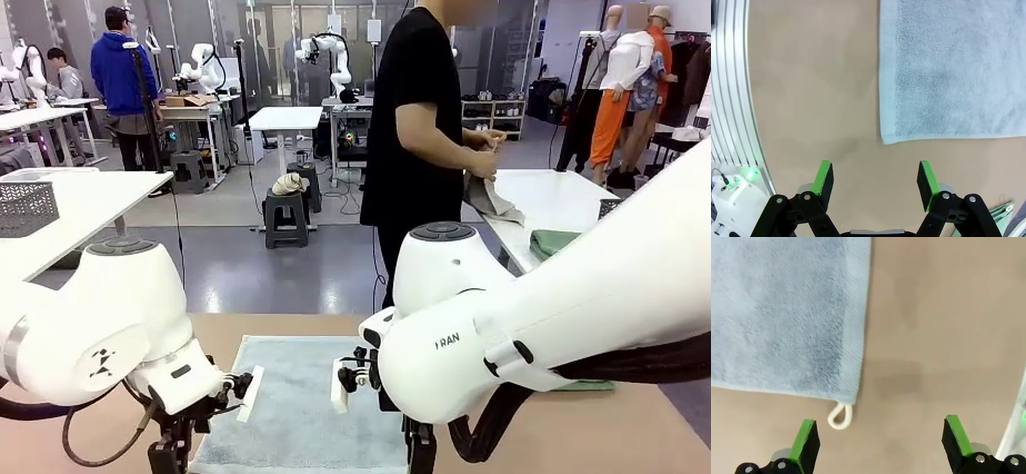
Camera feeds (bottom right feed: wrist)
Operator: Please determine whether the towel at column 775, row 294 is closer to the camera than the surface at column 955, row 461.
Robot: No
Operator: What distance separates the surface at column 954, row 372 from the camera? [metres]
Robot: About 0.187 metres
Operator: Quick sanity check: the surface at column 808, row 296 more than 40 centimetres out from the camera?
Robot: No
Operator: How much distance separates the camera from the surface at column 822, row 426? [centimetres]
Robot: About 21.3 centimetres
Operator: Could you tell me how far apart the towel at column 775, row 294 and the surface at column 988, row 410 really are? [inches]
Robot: About 8.8 inches
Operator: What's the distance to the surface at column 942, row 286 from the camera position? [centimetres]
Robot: About 16.5 centimetres
